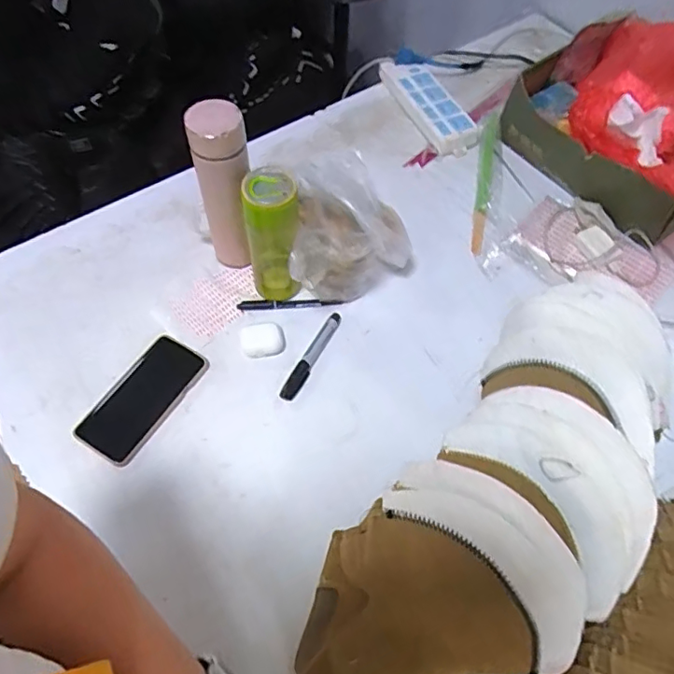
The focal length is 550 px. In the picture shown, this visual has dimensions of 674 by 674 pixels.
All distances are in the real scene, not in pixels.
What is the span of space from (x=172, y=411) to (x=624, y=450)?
1.621 ft

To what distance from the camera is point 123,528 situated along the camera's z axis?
60.0 centimetres

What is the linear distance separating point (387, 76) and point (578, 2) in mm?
746

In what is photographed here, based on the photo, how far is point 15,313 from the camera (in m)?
0.753

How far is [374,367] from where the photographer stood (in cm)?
70.9

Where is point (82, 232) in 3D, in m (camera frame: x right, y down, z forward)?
(-0.387, -0.158, 0.833)

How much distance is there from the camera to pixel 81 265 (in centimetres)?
78.9

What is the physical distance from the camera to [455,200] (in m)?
0.886

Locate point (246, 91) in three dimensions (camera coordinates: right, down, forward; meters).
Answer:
(-0.282, -0.771, 1.716)

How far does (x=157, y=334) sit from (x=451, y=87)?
71.9 cm

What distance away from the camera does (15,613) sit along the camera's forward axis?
1.075 ft

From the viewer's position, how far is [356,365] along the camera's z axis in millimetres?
710

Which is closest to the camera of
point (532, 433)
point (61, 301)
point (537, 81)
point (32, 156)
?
point (532, 433)

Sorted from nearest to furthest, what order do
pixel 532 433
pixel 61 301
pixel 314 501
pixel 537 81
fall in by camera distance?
pixel 532 433 → pixel 314 501 → pixel 61 301 → pixel 537 81

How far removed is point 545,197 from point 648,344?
44.7cm

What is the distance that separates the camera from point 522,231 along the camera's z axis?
814mm

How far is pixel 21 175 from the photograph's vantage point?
1.296 m

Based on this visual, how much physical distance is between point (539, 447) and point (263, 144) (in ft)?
2.363

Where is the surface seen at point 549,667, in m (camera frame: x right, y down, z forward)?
(0.161, 0.251, 0.415)

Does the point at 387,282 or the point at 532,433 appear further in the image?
the point at 387,282

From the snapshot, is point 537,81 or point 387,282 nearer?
point 387,282

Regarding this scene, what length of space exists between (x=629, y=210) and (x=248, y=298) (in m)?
0.576

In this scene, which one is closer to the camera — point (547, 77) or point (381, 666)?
point (381, 666)
